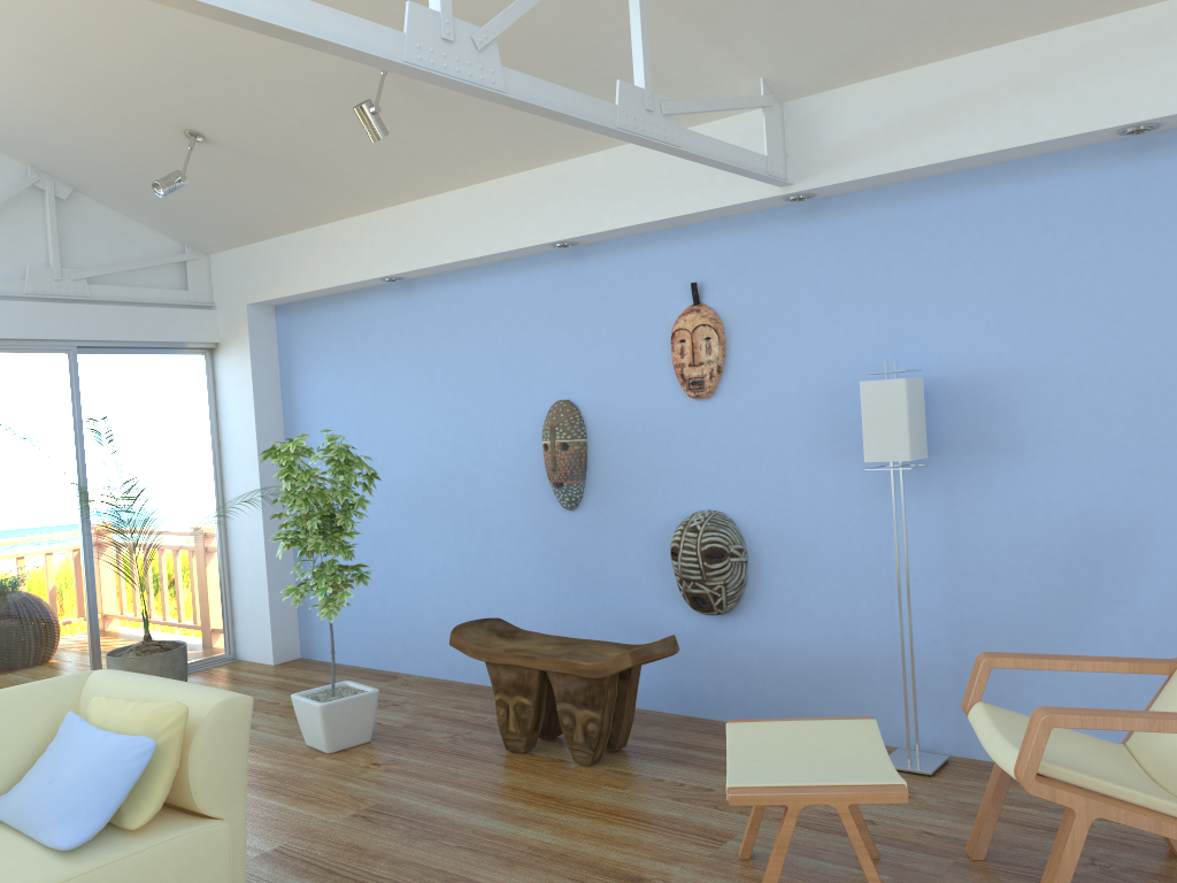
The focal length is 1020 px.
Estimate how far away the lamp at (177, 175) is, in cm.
490.9
